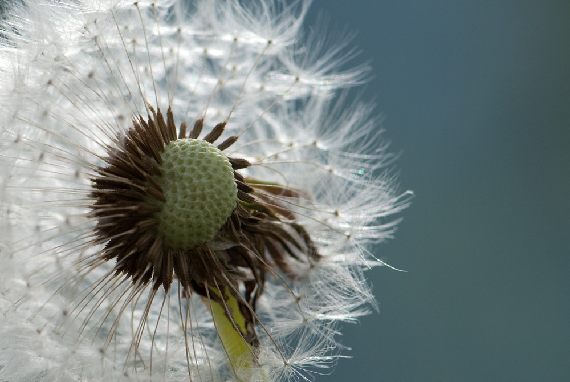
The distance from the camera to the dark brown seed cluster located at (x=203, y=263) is 7 centimeters.
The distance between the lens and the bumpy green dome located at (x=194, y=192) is 7 centimeters.
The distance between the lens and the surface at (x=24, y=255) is 6 centimeters.
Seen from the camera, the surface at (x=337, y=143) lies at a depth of 8 centimeters.
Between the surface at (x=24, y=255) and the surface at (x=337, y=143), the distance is 3 centimeters.
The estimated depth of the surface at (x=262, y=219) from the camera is 7 centimeters.
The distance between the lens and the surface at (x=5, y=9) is 7 centimeters.
